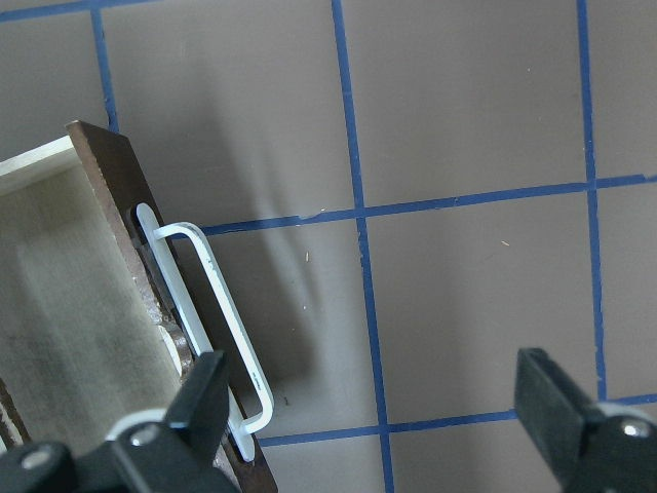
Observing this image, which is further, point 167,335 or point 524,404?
point 167,335

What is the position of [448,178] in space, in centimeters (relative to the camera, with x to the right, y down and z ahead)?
(11.3, -6.7, 48.9)

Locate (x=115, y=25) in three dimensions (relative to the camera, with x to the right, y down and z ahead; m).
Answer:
(-0.218, -0.216, 0.471)

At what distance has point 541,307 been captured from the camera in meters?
0.505

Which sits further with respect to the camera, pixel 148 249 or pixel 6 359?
pixel 6 359

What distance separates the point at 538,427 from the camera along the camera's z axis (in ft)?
0.423

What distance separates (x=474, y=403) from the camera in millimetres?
517

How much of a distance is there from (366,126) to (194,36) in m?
0.191

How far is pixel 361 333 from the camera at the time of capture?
0.507 metres

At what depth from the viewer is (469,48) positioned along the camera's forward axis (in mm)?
474

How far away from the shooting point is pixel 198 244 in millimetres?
337

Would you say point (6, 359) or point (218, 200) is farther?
point (218, 200)

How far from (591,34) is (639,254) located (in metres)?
0.228

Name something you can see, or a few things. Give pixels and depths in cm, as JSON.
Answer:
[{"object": "handle", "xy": [228, 309], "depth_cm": 34.4}]

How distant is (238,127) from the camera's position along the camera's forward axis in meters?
0.483

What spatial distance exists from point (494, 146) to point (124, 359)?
393mm

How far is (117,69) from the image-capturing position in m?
0.476

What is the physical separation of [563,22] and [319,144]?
26.7cm
